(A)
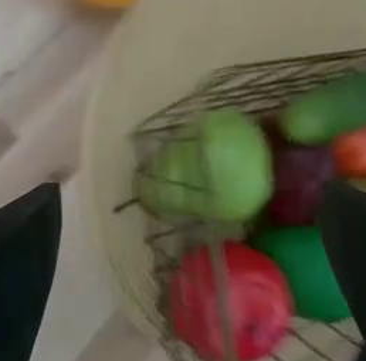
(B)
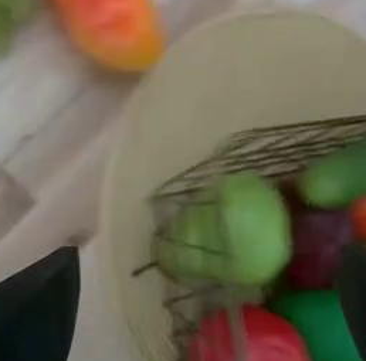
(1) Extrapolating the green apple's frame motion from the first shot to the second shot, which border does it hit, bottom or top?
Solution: bottom
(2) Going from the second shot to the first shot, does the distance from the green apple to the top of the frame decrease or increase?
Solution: decrease
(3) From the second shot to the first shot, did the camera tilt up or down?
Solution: down
